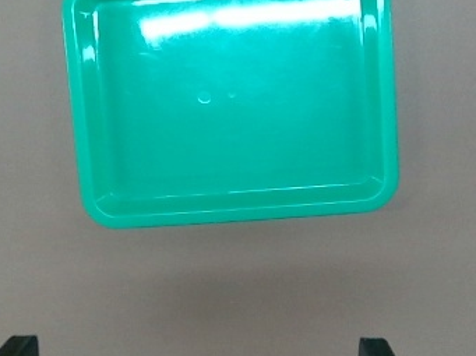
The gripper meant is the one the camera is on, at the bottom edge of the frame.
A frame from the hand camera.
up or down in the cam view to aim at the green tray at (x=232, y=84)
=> up
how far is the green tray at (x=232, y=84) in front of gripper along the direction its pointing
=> about 16.7 in
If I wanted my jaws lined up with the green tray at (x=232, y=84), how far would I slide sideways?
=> 0.3 in to the right
